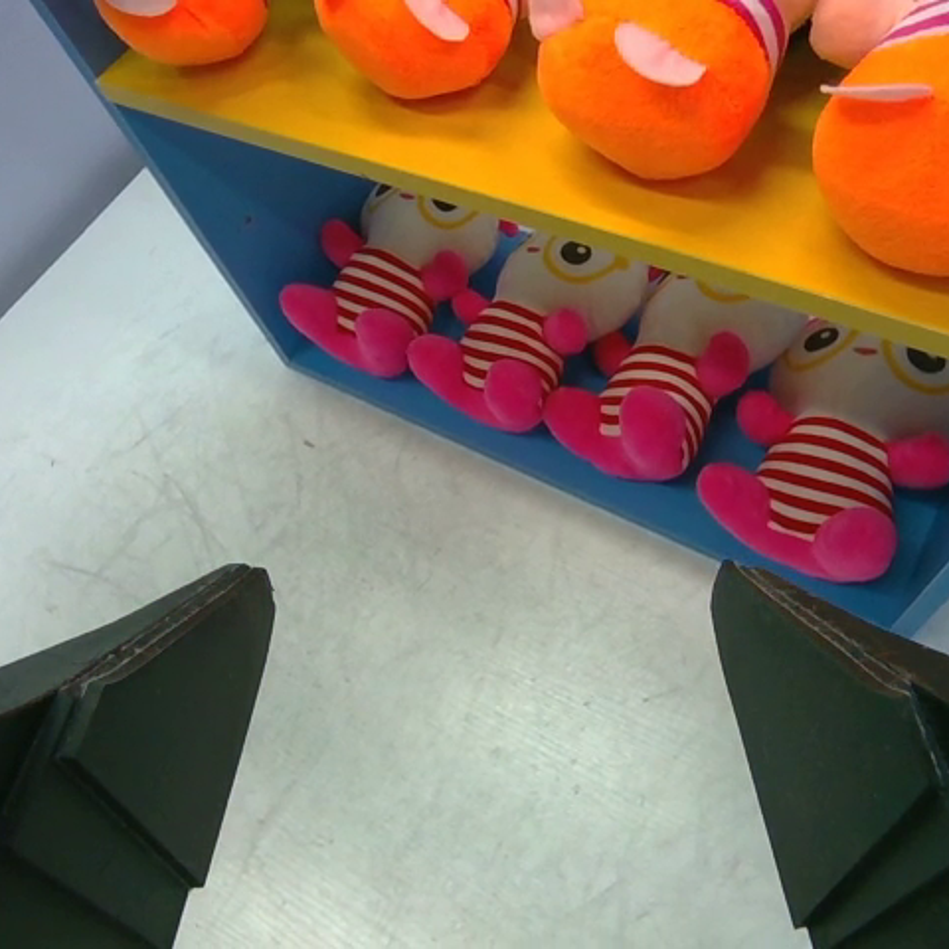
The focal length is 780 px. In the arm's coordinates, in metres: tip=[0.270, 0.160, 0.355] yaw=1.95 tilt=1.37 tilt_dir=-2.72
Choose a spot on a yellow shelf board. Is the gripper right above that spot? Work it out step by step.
Yellow shelf board: at (748, 226)
Where the gripper would land: (609, 786)
Offset right in the image ~ 0.082 m
Offset up in the image ~ 0.163 m
Image right, in the arm's axes = (cos(yaw), sin(yaw)) = (cos(1.95), sin(1.95)) = (-0.370, 0.929)
Image up, in the arm's axes = (-sin(yaw), cos(yaw)) = (-0.929, -0.370)
Move = offset right * image right + offset up * image up = 0.082 * (-0.370, 0.929) + 0.163 * (-0.929, -0.370) = (-0.182, 0.016) m
New position = tip + move = (0.270, 0.160) + (-0.182, 0.016) = (0.088, 0.176) m
Length of the move = sqrt((-0.182)**2 + 0.016**2) = 0.183 m
Lined up (within 0.02 m)? 0.183 >= 0.02, so no
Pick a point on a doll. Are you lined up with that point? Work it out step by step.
Doll: at (564, 291)
Where the gripper would land: (609, 786)
Offset right in the image ~ -0.003 m
Offset up in the image ~ 0.303 m
Image right, in the arm's axes = (cos(yaw), sin(yaw)) = (cos(1.95), sin(1.95)) = (-0.370, 0.929)
Image up, in the arm's axes = (-sin(yaw), cos(yaw)) = (-0.929, -0.370)
Move = offset right * image right + offset up * image up = -0.003 * (-0.370, 0.929) + 0.303 * (-0.929, -0.370) = (-0.280, -0.115) m
New position = tip + move = (0.270, 0.160) + (-0.280, -0.115) = (-0.010, 0.045) m
Length of the move = sqrt((-0.280)**2 + (-0.115)**2) = 0.303 m
Lined up (within 0.02 m)? 0.303 >= 0.02, so no
